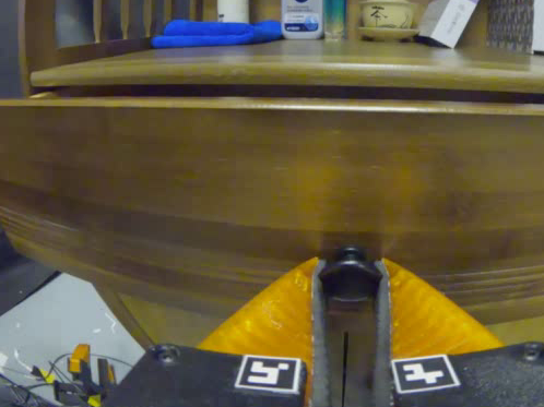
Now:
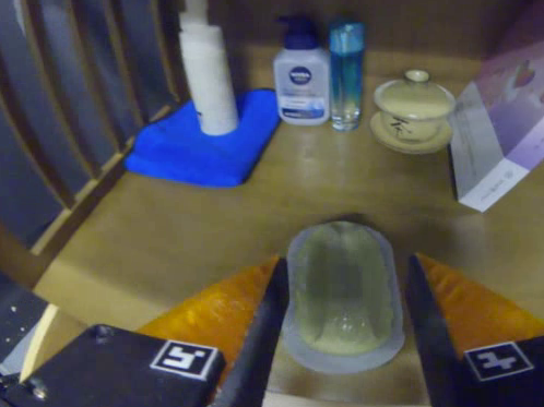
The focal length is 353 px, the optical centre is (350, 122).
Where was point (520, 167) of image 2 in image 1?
[467, 0]
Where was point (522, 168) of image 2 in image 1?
[469, 1]
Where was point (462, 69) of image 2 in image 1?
out of view
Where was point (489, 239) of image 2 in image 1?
[462, 50]
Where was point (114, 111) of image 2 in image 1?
[155, 5]
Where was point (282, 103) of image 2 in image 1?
[285, 19]
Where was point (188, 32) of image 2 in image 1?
out of view
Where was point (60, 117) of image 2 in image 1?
out of view
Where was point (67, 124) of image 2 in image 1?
out of view
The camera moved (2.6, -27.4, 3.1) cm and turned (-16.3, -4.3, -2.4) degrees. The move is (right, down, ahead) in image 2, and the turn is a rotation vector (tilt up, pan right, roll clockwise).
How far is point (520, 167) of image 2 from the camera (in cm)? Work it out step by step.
Match in image 1: (467, 0)
Lens distortion: too large to triangulate
Estimated depth ≈ 25.0 cm
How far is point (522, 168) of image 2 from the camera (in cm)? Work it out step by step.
Match in image 1: (469, 1)
Lens distortion: too large to triangulate
Estimated depth ≈ 25.0 cm
